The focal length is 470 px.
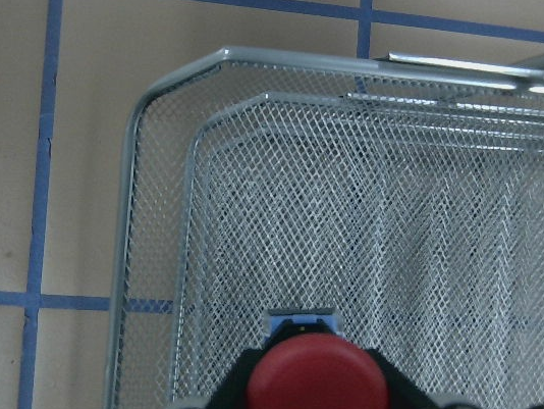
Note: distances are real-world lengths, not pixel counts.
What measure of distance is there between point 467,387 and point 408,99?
23.5cm

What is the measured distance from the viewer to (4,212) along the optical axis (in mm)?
344

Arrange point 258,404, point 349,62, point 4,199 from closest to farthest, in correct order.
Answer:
1. point 258,404
2. point 349,62
3. point 4,199

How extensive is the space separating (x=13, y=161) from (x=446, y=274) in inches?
12.90

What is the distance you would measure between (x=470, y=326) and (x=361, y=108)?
204mm

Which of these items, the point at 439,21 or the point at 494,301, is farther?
the point at 439,21

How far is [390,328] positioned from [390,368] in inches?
8.44

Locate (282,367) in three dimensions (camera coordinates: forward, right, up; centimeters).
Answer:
(13.4, 0.3, -4.6)

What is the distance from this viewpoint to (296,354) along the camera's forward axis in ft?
0.44

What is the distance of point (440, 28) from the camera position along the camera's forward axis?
379 mm

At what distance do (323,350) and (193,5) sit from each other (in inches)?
11.98

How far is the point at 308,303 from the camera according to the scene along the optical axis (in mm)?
341

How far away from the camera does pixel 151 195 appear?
1.165 feet

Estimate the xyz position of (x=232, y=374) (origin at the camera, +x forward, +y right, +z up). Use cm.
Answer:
(14.0, -1.2, -5.0)

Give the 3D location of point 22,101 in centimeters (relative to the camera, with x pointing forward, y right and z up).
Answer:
(34.5, -18.2, 7.5)

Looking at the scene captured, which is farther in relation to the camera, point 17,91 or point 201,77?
point 17,91

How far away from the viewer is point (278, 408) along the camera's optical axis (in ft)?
0.43

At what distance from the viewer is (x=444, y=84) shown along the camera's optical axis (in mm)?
186

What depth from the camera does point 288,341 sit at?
140 millimetres

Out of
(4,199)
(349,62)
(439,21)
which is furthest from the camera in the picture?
(439,21)

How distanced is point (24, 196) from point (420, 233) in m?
0.29

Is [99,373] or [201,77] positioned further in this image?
[99,373]

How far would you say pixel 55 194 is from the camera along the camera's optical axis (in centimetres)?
34.8
